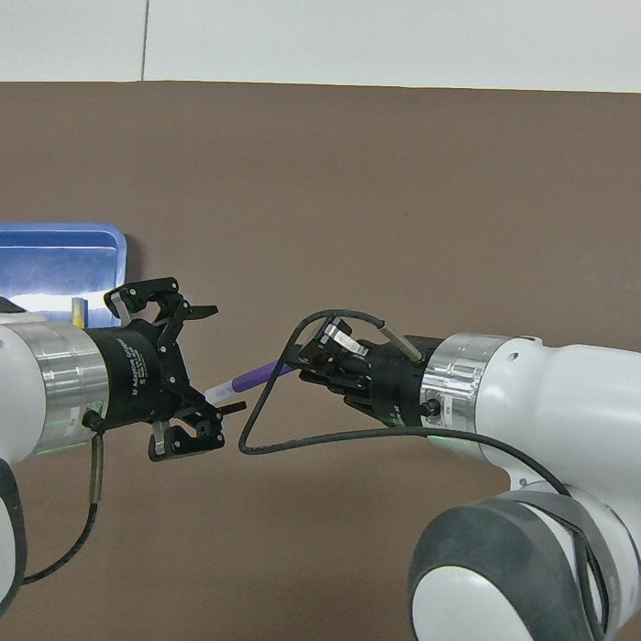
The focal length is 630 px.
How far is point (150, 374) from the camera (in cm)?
46.3
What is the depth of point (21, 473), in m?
0.846
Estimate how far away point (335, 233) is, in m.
0.900
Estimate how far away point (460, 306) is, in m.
0.889
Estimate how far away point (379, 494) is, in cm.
85.0
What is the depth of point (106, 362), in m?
0.437
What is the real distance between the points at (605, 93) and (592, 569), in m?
0.798
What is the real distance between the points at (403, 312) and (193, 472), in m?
0.361
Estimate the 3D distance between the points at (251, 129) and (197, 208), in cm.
14.3
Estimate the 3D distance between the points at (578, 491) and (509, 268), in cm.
55.8
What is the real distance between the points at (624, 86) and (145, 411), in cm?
81.8
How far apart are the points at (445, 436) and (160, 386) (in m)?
0.219
